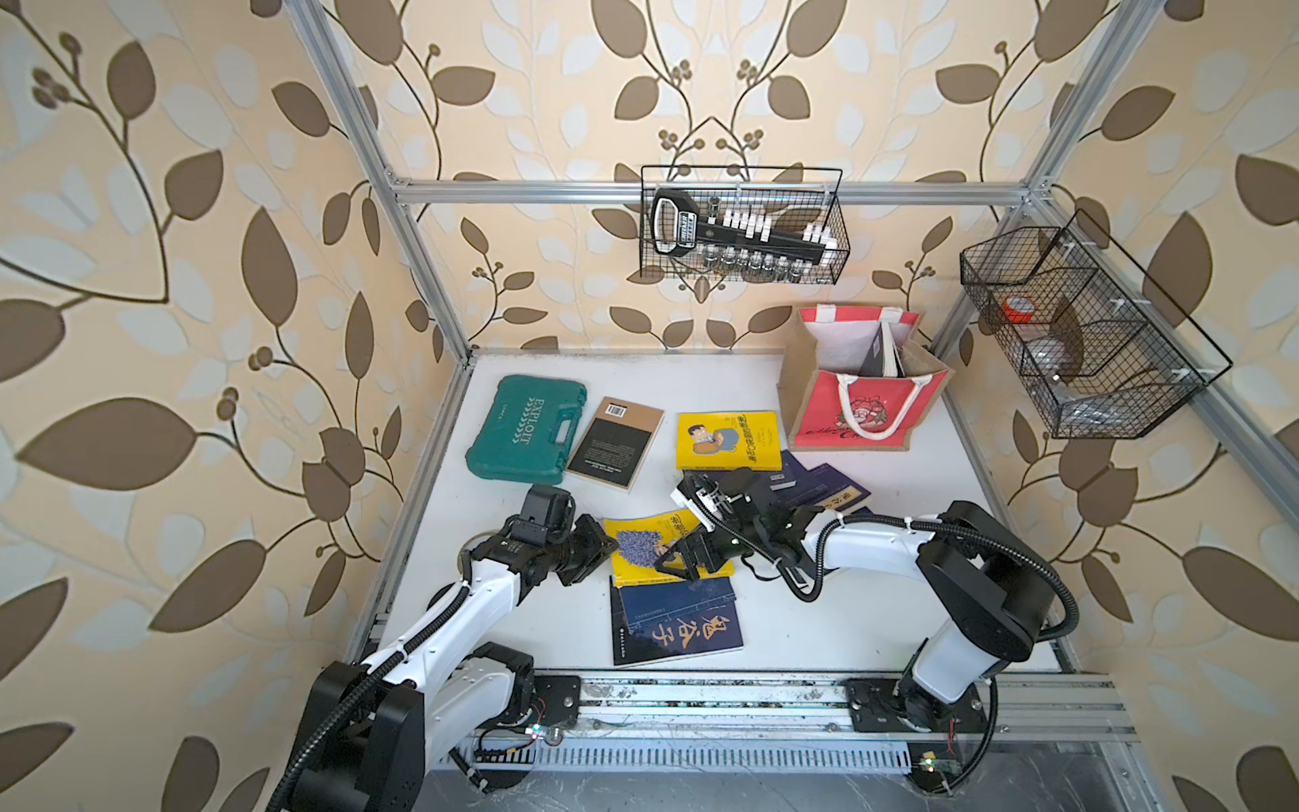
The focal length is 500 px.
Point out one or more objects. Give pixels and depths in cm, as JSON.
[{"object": "black and white large book", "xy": [885, 359], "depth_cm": 92.2}, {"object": "yellow cartoon man book", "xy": [705, 440], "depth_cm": 102.4}, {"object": "red and burlap canvas bag", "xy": [859, 377], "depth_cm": 86.7}, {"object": "socket wrench set in basket", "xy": [733, 245], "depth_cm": 88.0}, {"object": "red tape roll in basket", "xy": [1018, 310], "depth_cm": 81.4}, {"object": "navy book under yellow book", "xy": [791, 480], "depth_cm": 95.1}]
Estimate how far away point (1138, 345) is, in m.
0.690
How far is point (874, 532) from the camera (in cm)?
55.9
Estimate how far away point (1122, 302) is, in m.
0.712
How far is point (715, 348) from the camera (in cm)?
125.1
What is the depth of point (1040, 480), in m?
0.923
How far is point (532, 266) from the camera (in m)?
1.075
